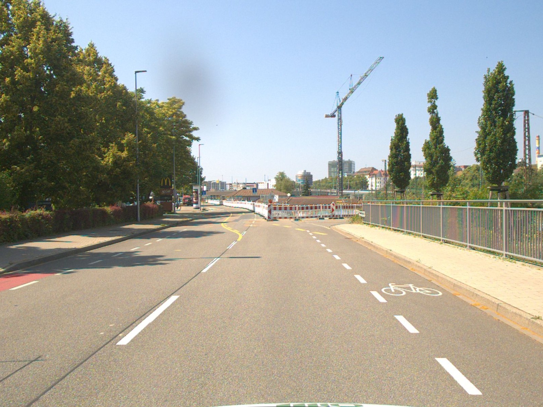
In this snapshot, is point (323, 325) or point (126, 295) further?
point (126, 295)

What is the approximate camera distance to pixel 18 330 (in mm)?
6848

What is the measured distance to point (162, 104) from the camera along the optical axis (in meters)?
69.9

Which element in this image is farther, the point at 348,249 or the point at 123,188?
the point at 123,188

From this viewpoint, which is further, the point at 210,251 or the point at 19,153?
the point at 19,153

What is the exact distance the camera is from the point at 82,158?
94.7 feet

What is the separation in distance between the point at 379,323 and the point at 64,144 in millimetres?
21804

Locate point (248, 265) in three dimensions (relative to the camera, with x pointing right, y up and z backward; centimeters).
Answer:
(-54, -142, -1324)

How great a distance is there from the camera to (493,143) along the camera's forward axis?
1747 cm

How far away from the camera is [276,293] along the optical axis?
30.2 feet

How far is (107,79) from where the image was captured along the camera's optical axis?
38.0 meters

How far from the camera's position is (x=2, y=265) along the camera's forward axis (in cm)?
1350

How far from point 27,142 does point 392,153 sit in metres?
19.4

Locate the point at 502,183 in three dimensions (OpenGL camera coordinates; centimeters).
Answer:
(831, 66, -1941)

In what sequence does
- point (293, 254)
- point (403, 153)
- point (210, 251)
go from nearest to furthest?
point (293, 254) < point (210, 251) < point (403, 153)

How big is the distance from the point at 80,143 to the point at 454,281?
67.1ft

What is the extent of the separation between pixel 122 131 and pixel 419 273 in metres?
30.3

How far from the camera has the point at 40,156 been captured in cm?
2584

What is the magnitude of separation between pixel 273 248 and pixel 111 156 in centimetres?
2000

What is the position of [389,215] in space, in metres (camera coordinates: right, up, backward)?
(5.55, -0.54, -25.57)

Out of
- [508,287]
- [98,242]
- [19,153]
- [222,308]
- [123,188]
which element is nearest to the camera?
[222,308]

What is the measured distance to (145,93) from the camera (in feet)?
178

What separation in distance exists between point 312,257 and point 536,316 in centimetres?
850
